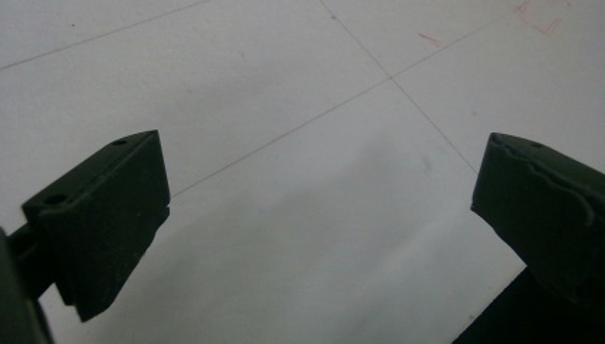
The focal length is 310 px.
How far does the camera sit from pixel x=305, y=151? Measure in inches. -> Pixel x=305, y=151 sits about 5.6 in away.
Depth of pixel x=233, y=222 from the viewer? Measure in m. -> Its depth is about 0.126 m.
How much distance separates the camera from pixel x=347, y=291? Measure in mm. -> Estimated at 122 mm.
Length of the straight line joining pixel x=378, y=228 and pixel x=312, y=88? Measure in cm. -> 7.6 cm or so.
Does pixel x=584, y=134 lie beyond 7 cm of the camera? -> Yes
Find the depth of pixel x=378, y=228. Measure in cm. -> Depth: 13.4 cm.
